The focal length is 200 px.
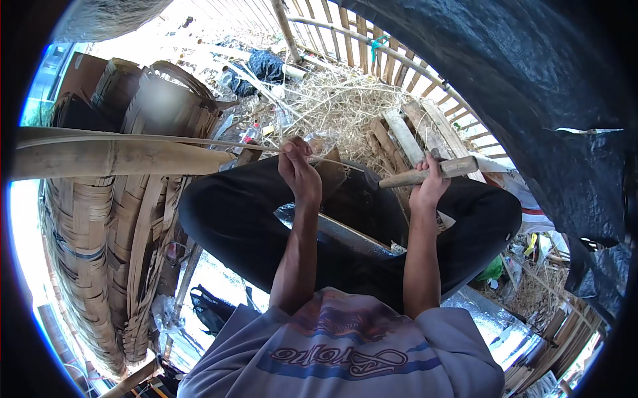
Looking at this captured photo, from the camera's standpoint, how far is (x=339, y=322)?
0.26m

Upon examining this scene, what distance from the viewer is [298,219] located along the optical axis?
34.4 cm

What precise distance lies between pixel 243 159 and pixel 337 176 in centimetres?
32.5

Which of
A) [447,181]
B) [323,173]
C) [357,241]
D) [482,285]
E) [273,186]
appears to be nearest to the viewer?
[447,181]

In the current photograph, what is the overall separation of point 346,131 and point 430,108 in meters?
0.45

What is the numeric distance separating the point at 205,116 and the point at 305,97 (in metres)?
0.78

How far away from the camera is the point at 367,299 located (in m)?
0.33

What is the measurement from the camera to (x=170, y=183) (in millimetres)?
484

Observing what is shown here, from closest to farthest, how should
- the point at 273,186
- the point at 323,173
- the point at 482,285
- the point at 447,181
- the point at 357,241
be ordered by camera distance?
1. the point at 447,181
2. the point at 273,186
3. the point at 357,241
4. the point at 323,173
5. the point at 482,285

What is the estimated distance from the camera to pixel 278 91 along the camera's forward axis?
1176mm

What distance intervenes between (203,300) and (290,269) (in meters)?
0.61

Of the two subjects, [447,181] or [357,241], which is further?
[357,241]

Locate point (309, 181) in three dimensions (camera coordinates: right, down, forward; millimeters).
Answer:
(-27, -23, 322)

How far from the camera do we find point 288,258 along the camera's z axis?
341 mm

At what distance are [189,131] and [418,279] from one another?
68.1 cm

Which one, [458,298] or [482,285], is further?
[482,285]

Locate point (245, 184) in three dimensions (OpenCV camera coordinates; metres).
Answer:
(-0.160, -0.023, 0.380)

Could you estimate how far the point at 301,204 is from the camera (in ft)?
1.12

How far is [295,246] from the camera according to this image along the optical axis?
0.34 meters

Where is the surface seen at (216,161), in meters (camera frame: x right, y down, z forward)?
(-0.332, -0.103, 0.546)

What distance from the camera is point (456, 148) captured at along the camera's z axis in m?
0.79

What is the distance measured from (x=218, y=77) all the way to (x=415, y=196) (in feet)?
5.05

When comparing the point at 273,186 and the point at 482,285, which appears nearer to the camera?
the point at 273,186
